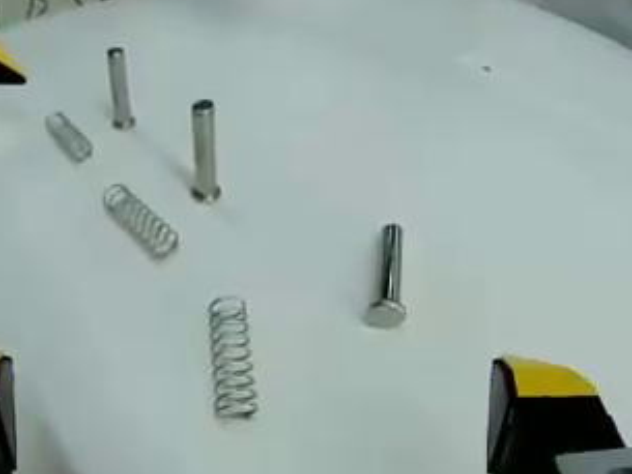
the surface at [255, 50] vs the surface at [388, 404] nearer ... the surface at [388, 404]
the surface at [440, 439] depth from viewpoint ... 156mm
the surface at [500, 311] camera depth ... 205mm
